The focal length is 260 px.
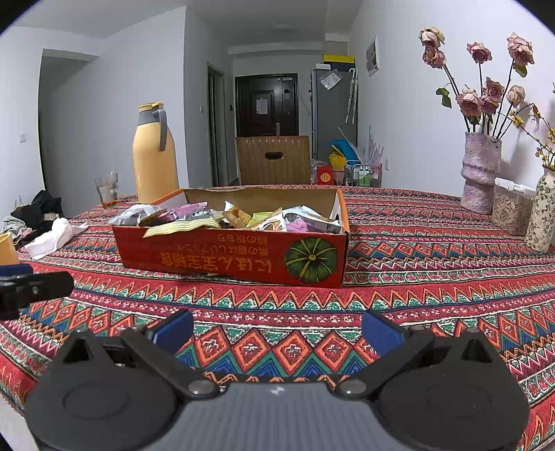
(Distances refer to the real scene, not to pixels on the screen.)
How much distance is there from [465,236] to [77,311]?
676mm

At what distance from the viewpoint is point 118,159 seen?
2685 mm

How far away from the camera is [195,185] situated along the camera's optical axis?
303.3 cm

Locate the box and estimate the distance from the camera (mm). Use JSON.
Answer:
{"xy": [236, 255], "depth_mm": 298}

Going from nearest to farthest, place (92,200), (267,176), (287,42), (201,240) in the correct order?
(201,240)
(267,176)
(92,200)
(287,42)

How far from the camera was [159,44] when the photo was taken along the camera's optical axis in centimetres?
205.2

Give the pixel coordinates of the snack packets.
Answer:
[225, 219]

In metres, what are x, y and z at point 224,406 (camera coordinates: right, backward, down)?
(-0.012, -0.049, 0.034)

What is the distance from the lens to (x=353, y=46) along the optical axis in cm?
236.9

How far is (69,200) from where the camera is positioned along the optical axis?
2.940 metres

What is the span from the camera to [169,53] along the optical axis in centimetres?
211.6

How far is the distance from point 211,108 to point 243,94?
1.289 m

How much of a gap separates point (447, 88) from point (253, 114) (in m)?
4.226

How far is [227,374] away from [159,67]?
327.3 centimetres

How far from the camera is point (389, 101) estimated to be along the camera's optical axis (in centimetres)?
161.8

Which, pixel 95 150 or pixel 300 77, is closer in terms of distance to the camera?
pixel 95 150

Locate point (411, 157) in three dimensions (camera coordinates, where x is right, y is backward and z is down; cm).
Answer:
(81.6, -136.5, -57.2)

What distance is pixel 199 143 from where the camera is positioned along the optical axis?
9.847ft
